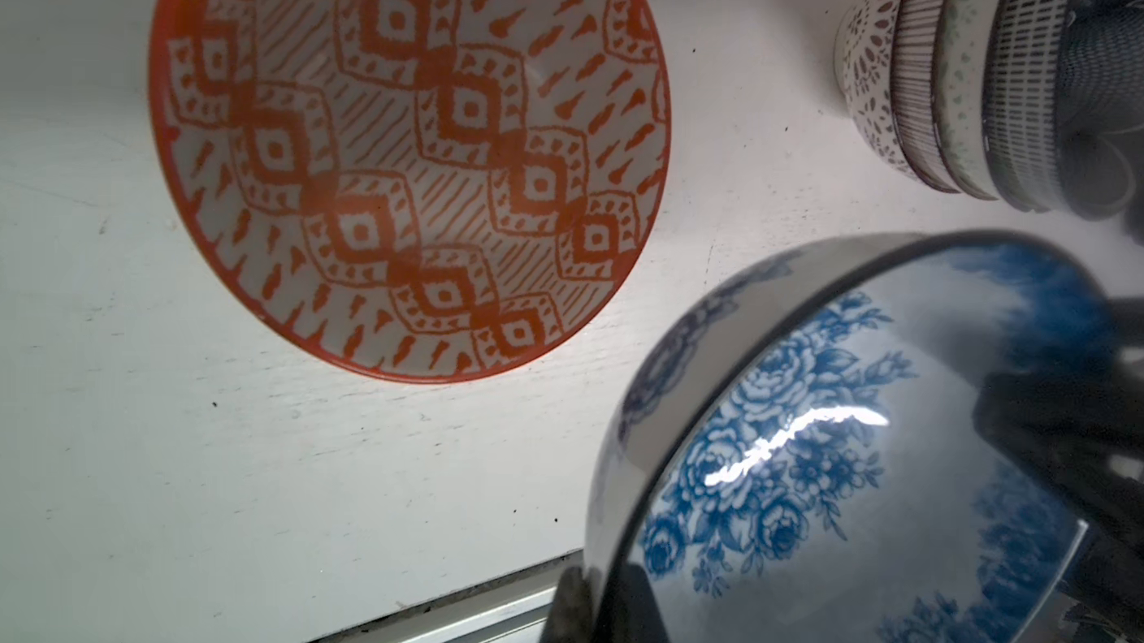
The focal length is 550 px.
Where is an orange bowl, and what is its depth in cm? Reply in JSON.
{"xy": [413, 95], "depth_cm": 16.8}
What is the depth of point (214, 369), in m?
0.18
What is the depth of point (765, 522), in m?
0.14
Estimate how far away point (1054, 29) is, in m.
0.15
